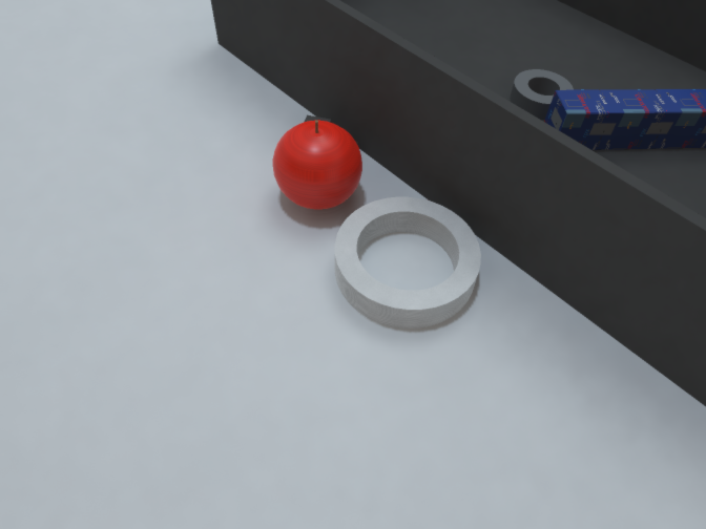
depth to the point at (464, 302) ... 15.9 inches
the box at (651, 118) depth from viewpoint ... 19.4 inches
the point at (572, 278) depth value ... 15.5 inches
